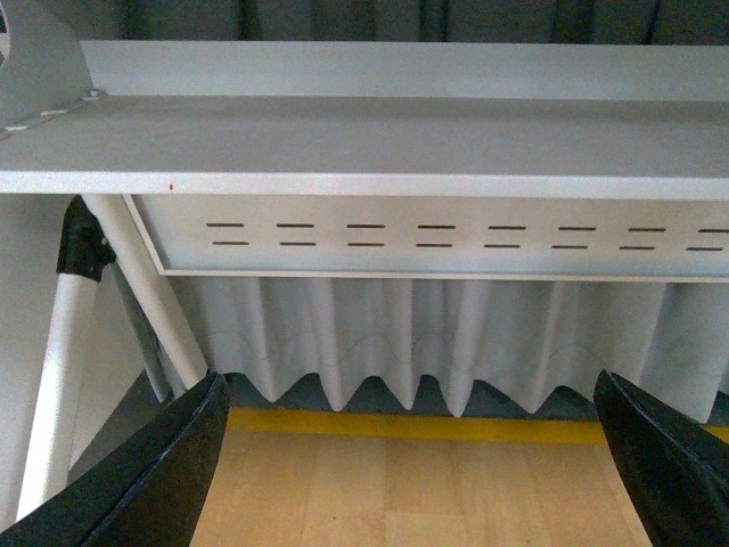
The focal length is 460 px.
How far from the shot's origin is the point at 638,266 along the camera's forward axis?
0.592m

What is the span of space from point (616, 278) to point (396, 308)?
11.71 inches

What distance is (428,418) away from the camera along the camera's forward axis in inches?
34.46

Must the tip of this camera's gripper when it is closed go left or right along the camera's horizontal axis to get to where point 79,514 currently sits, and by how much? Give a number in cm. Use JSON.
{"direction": "left", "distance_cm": 4.8}

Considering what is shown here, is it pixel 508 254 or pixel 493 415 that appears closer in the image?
pixel 508 254

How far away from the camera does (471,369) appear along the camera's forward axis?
0.714 m

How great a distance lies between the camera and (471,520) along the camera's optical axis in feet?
2.236

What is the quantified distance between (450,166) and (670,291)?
49.9 centimetres

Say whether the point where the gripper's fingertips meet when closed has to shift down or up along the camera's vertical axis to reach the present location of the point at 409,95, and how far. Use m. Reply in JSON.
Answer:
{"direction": "up", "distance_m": 0.226}

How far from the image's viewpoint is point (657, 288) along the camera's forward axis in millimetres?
617

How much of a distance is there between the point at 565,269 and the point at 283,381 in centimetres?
48.9

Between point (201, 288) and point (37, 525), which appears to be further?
point (201, 288)

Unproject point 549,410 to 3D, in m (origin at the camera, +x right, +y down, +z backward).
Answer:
(0.343, 0.241, -0.836)

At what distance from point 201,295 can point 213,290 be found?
0.021 meters

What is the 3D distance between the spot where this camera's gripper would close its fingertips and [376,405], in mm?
778

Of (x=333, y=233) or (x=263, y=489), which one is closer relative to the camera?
(x=333, y=233)

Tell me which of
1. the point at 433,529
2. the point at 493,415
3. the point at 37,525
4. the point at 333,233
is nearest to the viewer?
the point at 37,525

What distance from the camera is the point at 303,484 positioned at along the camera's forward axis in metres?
0.741

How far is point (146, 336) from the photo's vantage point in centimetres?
69.2

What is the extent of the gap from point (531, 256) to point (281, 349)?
0.428 m

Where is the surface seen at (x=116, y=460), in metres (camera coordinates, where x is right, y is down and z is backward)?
(-0.039, 0.028, -0.071)

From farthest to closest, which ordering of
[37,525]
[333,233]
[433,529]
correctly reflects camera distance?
[433,529], [333,233], [37,525]

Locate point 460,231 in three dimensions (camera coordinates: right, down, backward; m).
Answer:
(0.119, -0.059, -0.558)

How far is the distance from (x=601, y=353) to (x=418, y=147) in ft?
1.664

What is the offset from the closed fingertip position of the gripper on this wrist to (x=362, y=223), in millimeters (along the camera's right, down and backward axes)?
(-10, -90, -458)

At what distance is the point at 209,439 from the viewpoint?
0.089m

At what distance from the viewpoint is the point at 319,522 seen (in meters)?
0.679
